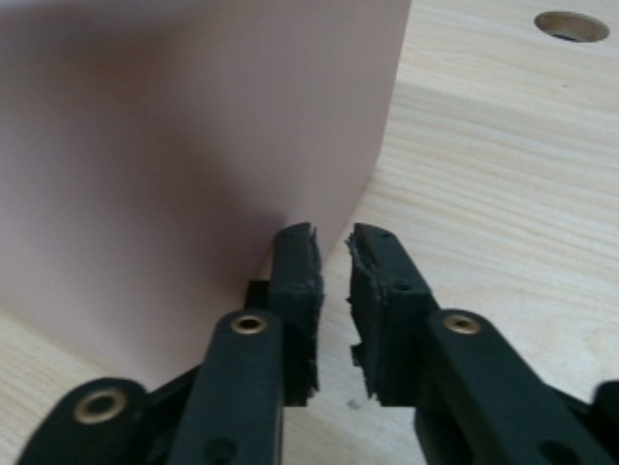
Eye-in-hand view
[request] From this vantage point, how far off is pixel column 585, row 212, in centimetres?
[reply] 19.2
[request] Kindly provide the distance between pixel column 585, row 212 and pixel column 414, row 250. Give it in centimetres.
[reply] 8.3
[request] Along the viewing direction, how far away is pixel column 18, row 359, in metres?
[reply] 0.142
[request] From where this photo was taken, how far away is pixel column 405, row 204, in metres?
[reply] 0.193
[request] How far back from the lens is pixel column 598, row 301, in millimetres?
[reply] 163
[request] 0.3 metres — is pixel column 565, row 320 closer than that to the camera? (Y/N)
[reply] Y
